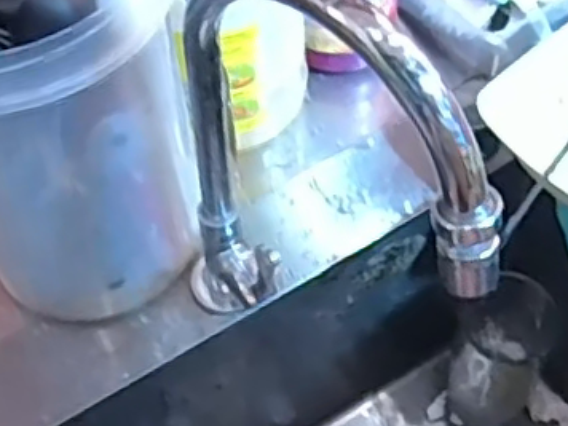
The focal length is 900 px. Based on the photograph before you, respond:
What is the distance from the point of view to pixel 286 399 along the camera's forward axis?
0.748m

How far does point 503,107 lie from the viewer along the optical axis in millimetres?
614

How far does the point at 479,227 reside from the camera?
0.343 metres

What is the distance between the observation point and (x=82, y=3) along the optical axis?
0.406m

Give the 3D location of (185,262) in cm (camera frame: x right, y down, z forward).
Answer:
(-6.3, 3.1, 57.7)

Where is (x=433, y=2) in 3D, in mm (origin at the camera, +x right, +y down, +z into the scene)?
(114, -161, 683)

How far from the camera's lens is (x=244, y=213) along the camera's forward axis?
0.662m

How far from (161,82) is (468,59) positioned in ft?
0.928

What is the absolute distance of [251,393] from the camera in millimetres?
756

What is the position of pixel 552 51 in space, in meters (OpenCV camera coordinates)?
(0.185, -0.111, 0.620)

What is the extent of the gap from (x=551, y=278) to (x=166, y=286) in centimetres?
27.5

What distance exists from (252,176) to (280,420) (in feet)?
0.693

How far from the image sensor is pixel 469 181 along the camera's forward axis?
0.330 m

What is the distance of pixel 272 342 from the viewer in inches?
30.04

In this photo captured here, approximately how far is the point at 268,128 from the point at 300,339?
200mm

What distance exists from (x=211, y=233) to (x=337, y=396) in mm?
274

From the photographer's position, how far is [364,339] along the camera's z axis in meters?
0.750
